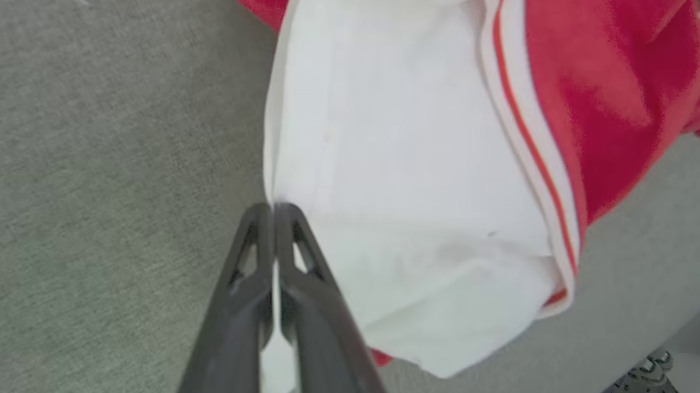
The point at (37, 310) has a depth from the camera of 12.7 cm.
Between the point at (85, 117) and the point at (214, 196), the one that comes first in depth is the point at (85, 117).
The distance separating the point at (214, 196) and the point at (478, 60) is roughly 9.6 cm.
